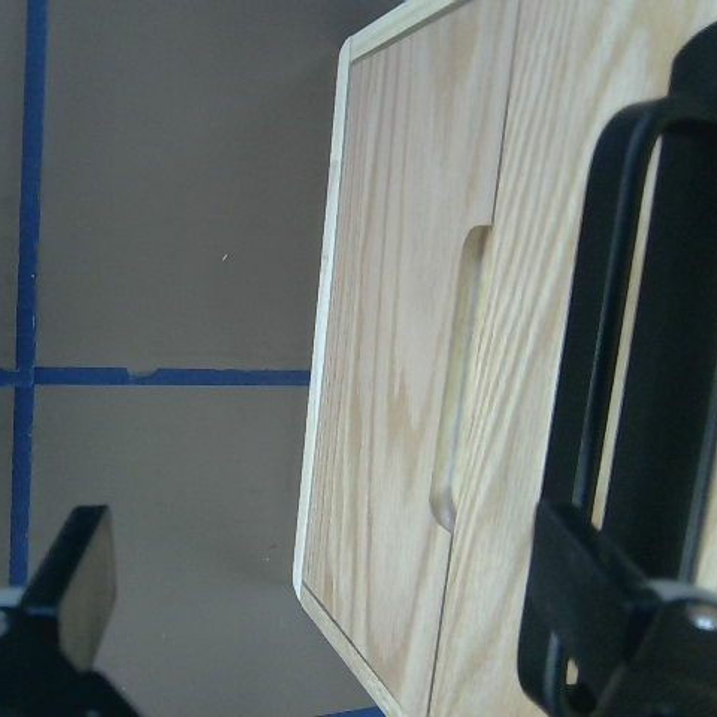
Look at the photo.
Say the move that gets the fingers lined up with the handle at x=681, y=344.
A: left by 83 mm / down by 40 mm
B: right by 83 mm / up by 40 mm
C: right by 83 mm / down by 40 mm
D: left by 83 mm / up by 40 mm
B

What's the approach-axis offset to the handle at x=681, y=344 from the fingertips (millimetres)?
11 mm

